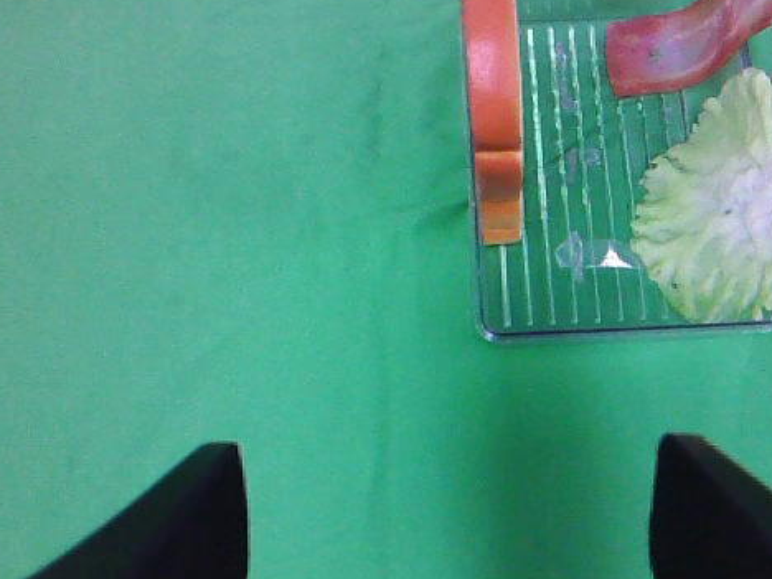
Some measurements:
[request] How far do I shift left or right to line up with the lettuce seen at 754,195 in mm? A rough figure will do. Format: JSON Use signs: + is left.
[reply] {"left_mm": -141}
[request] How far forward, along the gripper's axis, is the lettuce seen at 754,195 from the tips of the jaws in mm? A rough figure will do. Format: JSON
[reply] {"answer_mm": 250}
